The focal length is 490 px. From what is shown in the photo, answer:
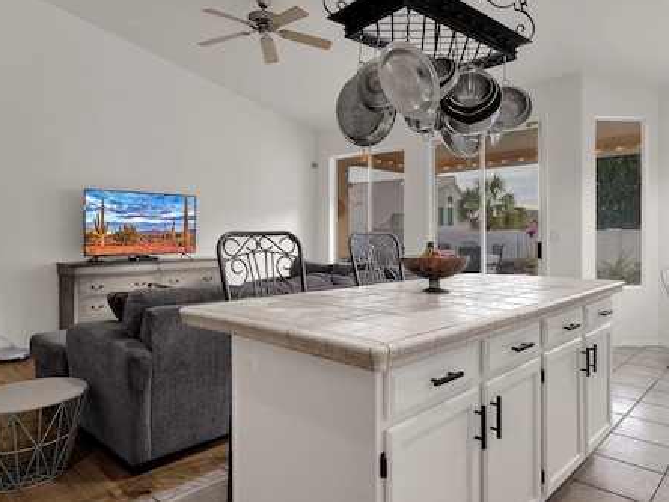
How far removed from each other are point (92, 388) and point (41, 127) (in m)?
3.63

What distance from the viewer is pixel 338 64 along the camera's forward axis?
5511 millimetres

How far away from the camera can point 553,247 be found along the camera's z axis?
5020 millimetres

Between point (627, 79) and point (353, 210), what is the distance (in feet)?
13.2

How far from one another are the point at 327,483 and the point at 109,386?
1.73 meters

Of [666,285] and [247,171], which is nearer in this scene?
[666,285]

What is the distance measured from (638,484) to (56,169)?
576 centimetres

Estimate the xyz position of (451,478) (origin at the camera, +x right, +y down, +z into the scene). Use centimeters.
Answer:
(35, 68, 145)

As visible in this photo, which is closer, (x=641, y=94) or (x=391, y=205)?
(x=641, y=94)

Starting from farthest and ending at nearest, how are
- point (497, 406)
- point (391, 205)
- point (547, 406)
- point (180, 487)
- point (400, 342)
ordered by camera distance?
point (391, 205), point (180, 487), point (547, 406), point (497, 406), point (400, 342)

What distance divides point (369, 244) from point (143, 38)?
4.22 metres

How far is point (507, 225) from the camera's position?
5586 millimetres

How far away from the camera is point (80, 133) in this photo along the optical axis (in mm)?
5560

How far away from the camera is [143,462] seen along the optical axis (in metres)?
2.53

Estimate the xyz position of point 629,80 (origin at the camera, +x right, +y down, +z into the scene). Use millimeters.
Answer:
(3033, -1752, 4795)

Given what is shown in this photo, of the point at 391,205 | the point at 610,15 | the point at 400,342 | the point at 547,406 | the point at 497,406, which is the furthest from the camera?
the point at 391,205

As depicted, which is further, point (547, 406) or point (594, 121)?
point (594, 121)

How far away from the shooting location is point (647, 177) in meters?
4.90

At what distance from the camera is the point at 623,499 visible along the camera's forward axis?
2136mm

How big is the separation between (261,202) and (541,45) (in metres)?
4.29

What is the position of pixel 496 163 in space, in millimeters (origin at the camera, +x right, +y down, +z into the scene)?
(1941, -1045, 5699)

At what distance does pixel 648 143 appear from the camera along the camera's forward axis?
16.0 feet

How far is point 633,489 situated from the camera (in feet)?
7.29
